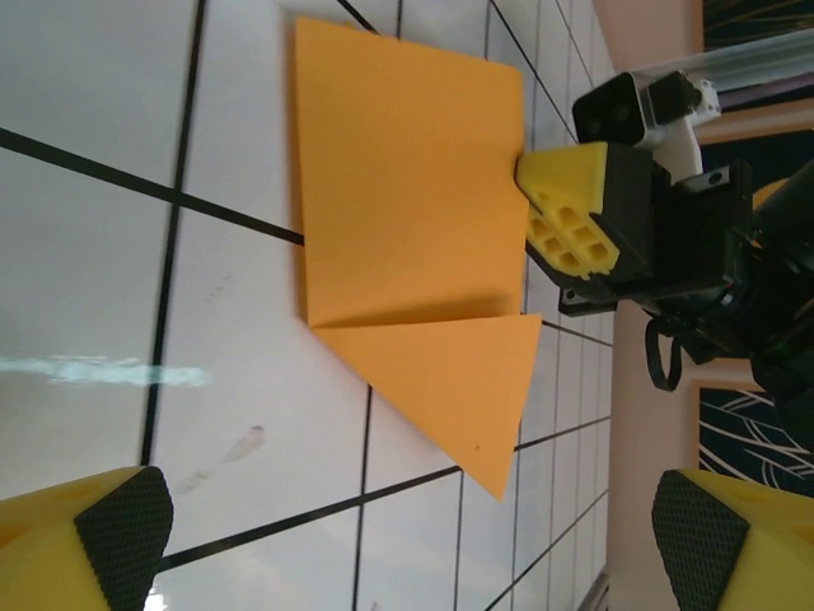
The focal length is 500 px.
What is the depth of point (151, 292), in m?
0.133
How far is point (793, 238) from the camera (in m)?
0.261
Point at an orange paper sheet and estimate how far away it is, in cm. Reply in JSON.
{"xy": [411, 127], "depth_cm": 19.7}
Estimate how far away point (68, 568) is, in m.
0.069
